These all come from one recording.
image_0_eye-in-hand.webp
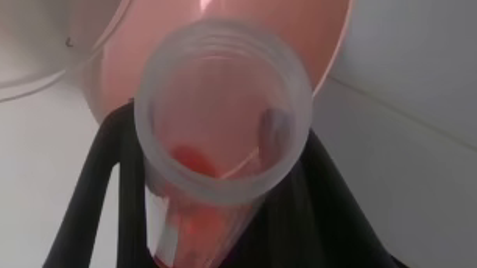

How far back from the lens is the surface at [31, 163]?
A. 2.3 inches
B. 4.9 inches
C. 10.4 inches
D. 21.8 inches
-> C
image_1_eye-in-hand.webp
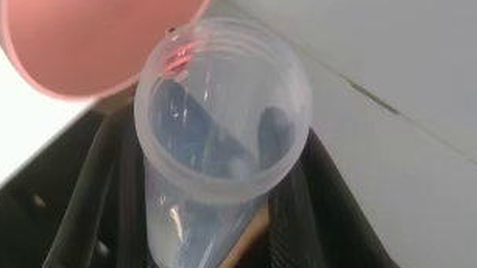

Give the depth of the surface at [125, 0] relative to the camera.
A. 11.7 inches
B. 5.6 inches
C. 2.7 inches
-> A
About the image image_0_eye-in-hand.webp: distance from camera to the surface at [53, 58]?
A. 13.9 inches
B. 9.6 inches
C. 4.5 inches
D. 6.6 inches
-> B
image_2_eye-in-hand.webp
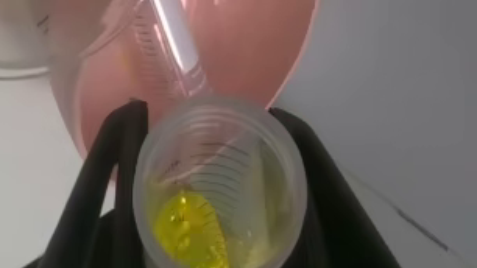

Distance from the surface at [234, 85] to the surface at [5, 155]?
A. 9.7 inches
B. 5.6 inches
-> B
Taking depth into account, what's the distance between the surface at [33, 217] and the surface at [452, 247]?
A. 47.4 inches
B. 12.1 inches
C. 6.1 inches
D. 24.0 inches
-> B
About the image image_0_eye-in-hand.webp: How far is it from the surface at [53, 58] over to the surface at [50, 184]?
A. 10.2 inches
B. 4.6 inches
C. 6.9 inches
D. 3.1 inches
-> D
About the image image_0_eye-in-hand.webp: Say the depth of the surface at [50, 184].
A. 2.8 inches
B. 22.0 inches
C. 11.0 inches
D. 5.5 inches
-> C
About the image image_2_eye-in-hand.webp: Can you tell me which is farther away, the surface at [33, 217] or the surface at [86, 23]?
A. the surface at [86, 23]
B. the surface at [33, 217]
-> B
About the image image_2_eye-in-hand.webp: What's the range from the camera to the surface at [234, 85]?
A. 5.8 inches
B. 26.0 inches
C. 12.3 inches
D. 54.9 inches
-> C
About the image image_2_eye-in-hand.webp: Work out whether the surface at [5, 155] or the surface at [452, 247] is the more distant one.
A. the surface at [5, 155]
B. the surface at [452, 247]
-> B
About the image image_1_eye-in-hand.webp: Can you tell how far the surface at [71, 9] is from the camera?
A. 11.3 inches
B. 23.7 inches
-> A
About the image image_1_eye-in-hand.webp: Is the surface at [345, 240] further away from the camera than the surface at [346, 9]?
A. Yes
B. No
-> B
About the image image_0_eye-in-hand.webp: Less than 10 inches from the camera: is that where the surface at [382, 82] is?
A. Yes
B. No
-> B
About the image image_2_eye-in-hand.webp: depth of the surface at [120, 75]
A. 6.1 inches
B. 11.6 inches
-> B
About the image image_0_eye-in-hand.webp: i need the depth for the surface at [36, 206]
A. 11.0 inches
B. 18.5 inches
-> A
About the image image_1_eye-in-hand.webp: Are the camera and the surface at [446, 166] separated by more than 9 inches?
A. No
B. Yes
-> B
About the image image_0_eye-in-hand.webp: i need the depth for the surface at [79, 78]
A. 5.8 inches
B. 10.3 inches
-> B
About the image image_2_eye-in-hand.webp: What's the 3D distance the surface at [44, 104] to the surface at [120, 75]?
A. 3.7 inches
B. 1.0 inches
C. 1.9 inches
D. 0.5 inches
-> C
